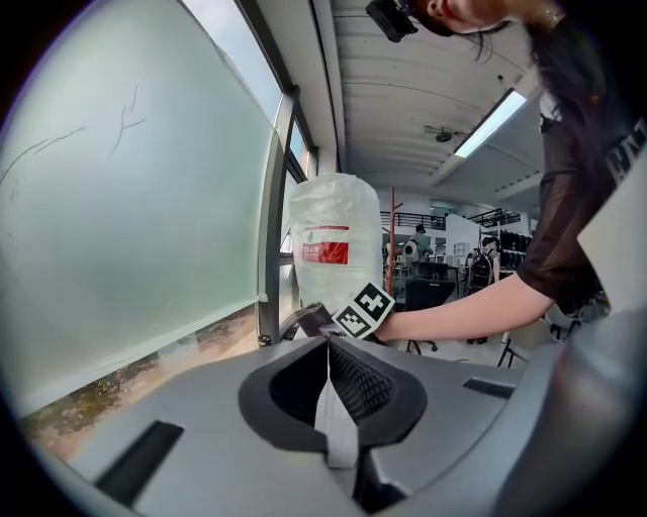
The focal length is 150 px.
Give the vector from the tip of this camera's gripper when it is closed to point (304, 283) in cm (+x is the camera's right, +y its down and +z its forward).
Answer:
(-7.0, 1.7, 33.8)

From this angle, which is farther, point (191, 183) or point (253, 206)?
point (253, 206)

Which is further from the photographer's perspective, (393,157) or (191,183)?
(393,157)

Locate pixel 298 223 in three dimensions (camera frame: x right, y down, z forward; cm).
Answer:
(-8.5, -11.3, 46.7)

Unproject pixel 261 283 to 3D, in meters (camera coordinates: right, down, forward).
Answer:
(-0.412, 0.151, 0.930)

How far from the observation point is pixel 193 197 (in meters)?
0.443

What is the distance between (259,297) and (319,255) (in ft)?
2.318

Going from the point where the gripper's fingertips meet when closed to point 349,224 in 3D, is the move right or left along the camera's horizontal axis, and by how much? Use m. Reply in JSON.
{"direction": "right", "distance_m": 0.054}

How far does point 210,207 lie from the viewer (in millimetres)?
539

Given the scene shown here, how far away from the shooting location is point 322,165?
185.8 centimetres

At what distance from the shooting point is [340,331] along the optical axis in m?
0.314

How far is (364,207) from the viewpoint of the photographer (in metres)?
0.402

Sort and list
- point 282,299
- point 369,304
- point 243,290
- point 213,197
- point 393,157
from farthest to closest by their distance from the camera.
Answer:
point 393,157 > point 282,299 > point 243,290 > point 213,197 > point 369,304

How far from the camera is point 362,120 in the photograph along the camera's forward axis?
1.579m

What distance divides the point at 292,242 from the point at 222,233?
0.405m

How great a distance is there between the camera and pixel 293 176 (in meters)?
1.311

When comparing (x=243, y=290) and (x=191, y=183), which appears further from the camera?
(x=243, y=290)

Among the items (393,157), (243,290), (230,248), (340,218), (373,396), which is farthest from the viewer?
(393,157)

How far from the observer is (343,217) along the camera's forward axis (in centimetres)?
39.2

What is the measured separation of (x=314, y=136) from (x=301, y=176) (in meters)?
0.838

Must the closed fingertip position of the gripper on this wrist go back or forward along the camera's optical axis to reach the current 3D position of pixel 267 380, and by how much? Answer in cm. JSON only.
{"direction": "back", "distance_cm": 5.6}

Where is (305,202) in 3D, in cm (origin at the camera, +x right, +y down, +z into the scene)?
(-5.9, -16.9, 43.1)

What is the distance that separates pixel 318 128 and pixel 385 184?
1.851 metres

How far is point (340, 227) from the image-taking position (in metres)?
0.394

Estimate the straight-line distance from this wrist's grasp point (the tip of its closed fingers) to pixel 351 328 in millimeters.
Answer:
161

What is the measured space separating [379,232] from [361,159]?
2.680 meters

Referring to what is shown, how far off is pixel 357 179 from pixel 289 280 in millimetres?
1507
